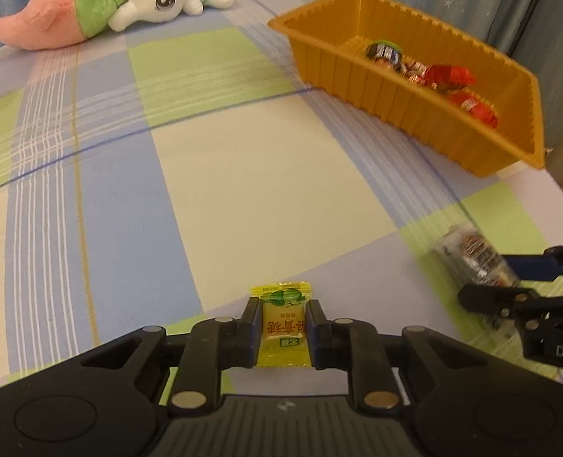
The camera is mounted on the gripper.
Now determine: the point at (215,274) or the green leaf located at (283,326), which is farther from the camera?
The point at (215,274).
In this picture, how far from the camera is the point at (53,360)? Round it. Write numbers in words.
Sixteen centimetres.
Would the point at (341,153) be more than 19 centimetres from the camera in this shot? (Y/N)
Y.
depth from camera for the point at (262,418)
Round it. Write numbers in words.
Six centimetres.
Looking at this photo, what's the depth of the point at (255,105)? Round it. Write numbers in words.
Twenty-nine centimetres.
